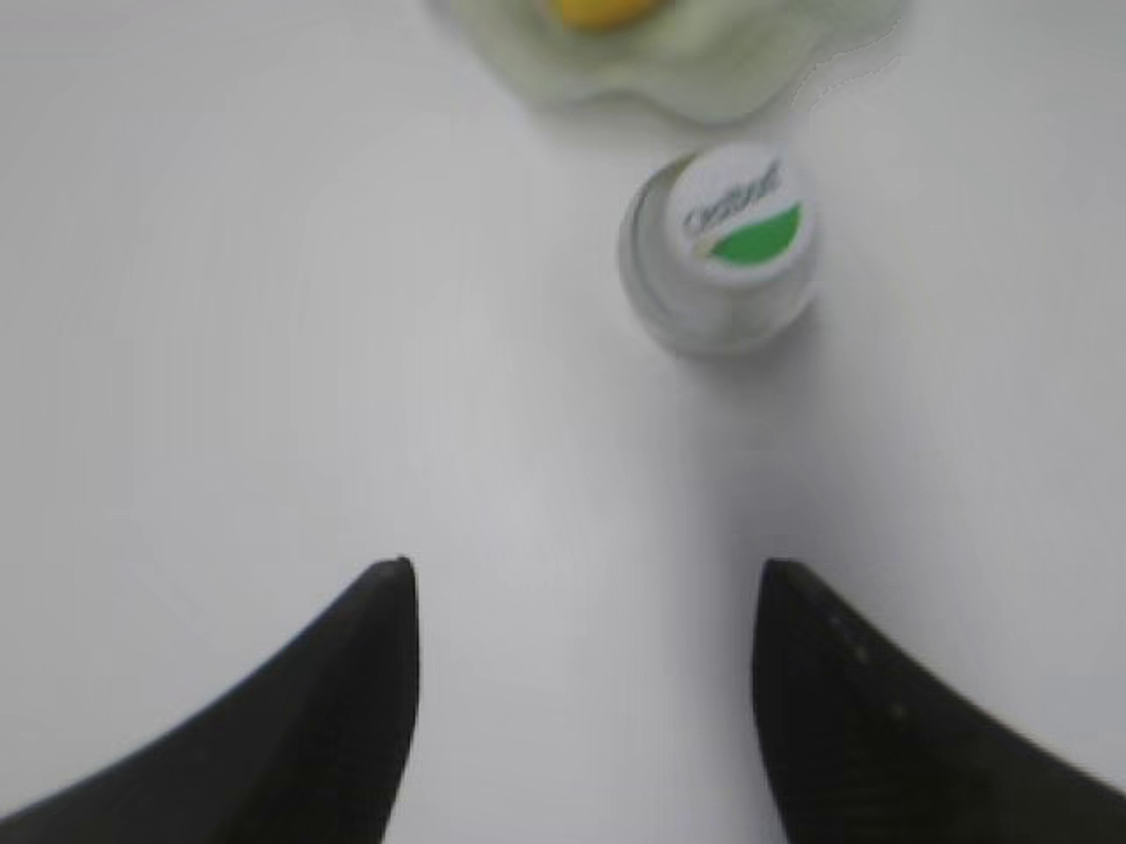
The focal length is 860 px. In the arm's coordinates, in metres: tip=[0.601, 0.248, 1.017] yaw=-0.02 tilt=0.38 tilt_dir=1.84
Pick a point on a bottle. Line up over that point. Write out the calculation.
Bottle: at (716, 245)
Going straight down, the gripper lands at: (636, 465)
Offset right in the picture ≈ 0.022 m
Offset up in the picture ≈ 0.063 m
Picture right, in the arm's axes = (cos(yaw), sin(yaw)) = (cos(-0.02), sin(-0.02)) = (1.000, -0.020)
Picture up, in the arm's axes = (-sin(yaw), cos(yaw)) = (0.020, 1.000)
Move = offset right · picture right + offset up · picture up = 0.022 · (1.000, -0.020) + 0.063 · (0.020, 1.000) = (0.023, 0.063) m
Target = tip + move = (0.601, 0.248) + (0.023, 0.063) = (0.624, 0.311) m
Distance to move = √(0.023² + 0.063²) = 0.067 m
Lined up before moving (within 0.02 m)? 0.067 ≥ 0.02, so no
